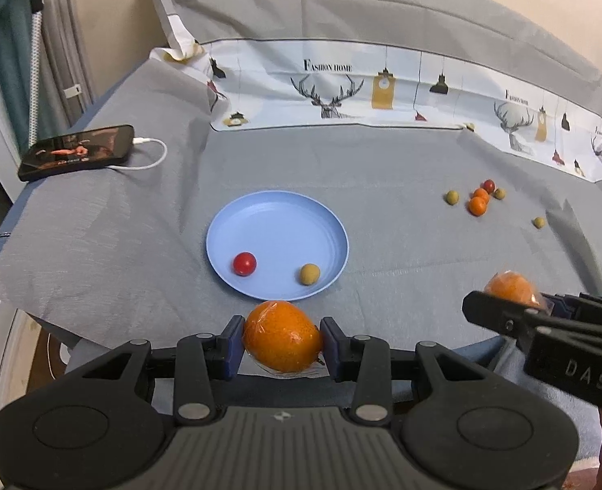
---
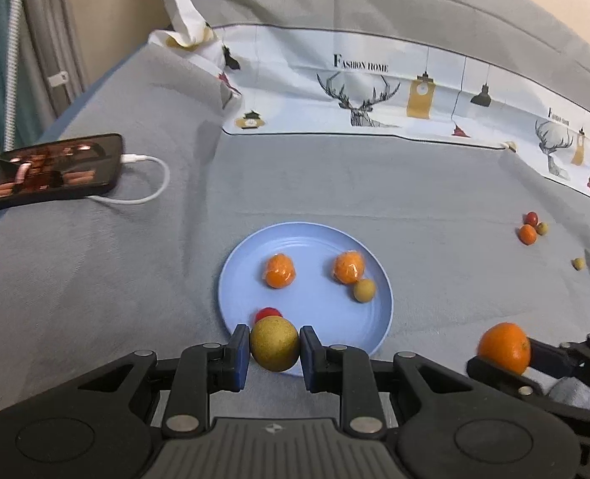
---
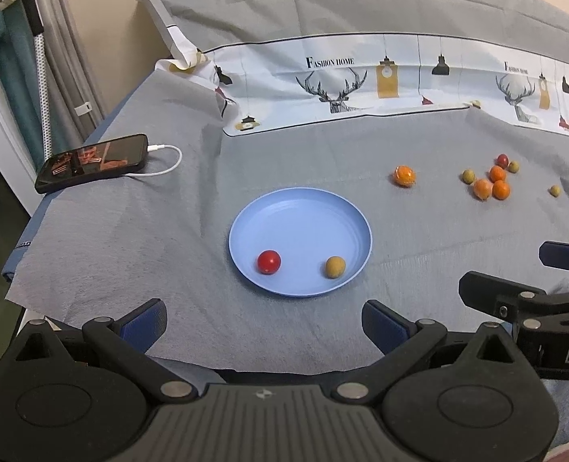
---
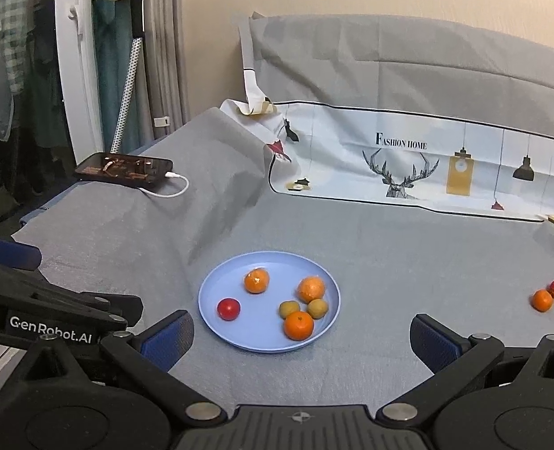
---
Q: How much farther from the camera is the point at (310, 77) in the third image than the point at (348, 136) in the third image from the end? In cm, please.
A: 11.1
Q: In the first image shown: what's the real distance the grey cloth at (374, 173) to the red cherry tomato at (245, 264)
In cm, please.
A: 34.0
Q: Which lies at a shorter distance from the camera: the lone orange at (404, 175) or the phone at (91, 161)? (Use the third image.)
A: phone
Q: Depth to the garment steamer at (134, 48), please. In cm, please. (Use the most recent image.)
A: 77.6
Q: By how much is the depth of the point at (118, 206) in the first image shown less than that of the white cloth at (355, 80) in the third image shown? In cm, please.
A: 42.3
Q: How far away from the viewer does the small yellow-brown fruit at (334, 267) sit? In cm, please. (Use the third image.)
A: 38.5
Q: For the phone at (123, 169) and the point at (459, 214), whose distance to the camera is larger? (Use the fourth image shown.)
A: point at (459, 214)
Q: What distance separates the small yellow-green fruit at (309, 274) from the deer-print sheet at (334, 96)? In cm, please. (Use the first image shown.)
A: 55.3
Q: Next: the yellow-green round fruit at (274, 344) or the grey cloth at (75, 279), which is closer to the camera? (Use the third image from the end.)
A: yellow-green round fruit
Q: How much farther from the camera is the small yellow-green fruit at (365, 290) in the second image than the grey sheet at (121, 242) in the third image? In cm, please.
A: 7.7
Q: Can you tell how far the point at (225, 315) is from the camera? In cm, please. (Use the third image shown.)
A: 34.8
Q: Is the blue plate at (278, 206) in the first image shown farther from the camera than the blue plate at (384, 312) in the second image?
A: Yes.
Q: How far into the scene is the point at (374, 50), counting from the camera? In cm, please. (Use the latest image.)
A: 71.4
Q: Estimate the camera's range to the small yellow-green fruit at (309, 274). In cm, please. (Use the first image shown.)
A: 39.7
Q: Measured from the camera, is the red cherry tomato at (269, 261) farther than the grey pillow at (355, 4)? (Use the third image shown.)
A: No.
